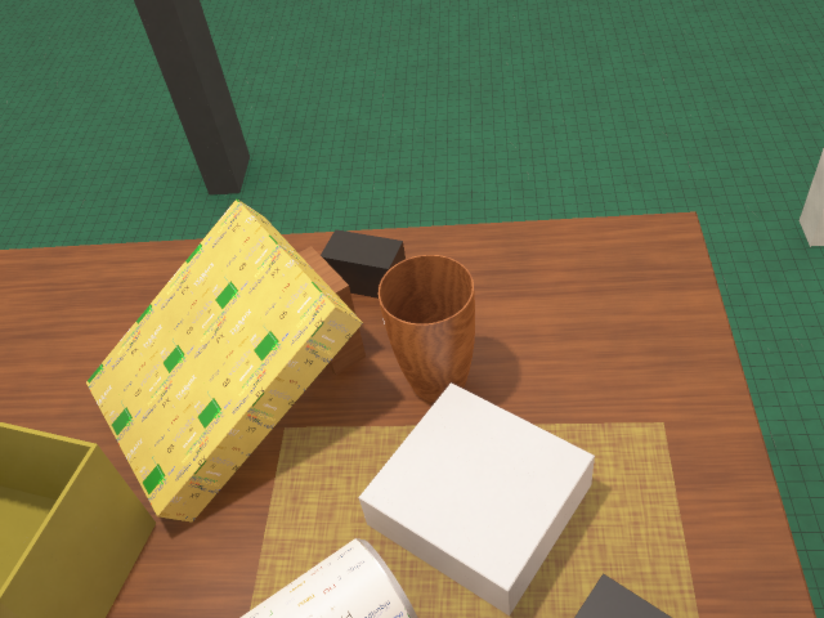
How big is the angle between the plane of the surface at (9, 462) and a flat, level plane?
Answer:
Around 90°.
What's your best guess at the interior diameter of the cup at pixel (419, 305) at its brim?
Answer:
Around 69 millimeters.
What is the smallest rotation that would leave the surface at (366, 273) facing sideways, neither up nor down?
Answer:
Around 0°.
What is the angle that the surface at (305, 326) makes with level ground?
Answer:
Around 30°.
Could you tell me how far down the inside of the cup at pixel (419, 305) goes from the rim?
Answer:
Around 110 millimeters.
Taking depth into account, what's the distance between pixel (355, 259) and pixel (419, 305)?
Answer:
Around 99 millimeters.
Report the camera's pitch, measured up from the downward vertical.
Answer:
Around 42°.
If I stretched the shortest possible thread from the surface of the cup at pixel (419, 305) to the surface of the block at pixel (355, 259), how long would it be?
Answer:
Around 68 millimeters.
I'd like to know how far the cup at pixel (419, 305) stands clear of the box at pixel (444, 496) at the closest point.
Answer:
Around 6 millimeters.
